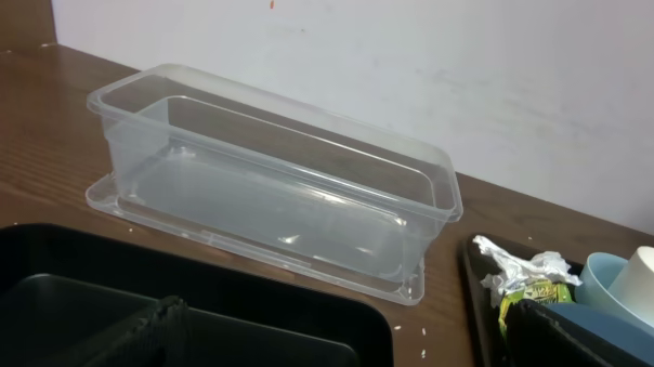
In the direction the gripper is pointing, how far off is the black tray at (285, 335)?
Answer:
0.120m or so.
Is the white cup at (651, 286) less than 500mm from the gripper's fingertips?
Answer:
yes
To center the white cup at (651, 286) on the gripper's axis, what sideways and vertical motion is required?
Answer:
Shift 0.290m right and 0.154m down.
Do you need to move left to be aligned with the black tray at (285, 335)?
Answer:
yes
